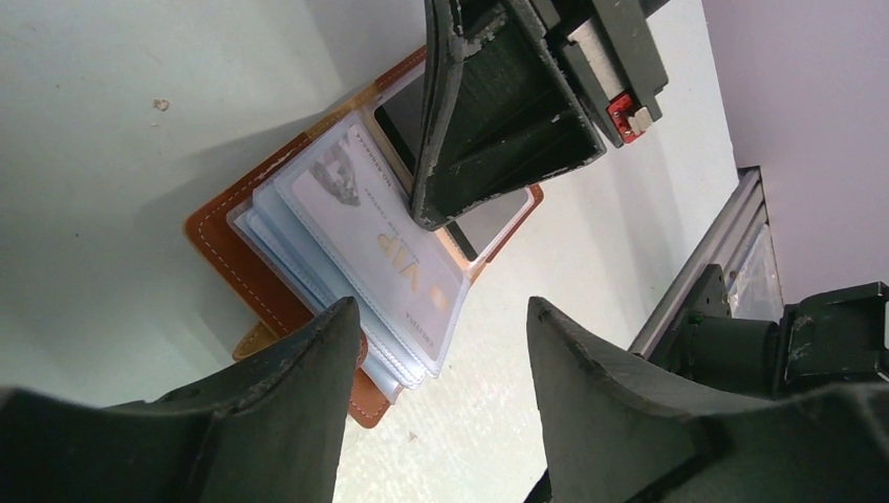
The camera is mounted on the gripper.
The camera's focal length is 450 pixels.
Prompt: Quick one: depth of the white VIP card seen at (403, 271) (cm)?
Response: 18.4 cm.

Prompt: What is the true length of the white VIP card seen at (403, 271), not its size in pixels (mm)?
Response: Around 94 mm long.

